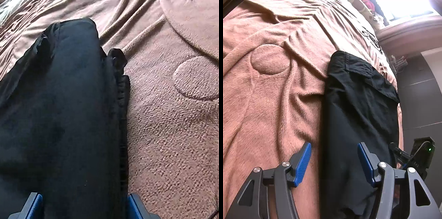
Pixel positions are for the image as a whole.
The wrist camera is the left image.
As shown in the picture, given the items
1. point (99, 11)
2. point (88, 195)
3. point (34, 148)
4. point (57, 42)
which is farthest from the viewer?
point (99, 11)

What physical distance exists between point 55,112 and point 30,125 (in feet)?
0.095

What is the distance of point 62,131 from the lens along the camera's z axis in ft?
0.466

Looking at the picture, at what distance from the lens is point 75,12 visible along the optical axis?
0.378 meters

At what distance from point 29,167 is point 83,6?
14.09 inches

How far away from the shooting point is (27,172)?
0.452 ft

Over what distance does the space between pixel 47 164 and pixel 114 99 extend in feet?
0.233

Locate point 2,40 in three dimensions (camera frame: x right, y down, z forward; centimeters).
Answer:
(-46.9, -34.7, 74.2)

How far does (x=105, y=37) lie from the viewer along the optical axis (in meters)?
0.253

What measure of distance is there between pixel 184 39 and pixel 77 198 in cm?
17.0

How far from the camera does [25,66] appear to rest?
0.200 metres

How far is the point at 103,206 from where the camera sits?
4.01 inches

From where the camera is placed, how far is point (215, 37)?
0.497 feet

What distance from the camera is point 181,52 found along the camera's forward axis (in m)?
0.164

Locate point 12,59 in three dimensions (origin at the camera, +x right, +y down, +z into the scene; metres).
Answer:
(-0.243, -0.141, 0.443)

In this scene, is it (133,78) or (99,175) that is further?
(133,78)

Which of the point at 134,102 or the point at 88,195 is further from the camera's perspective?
the point at 134,102
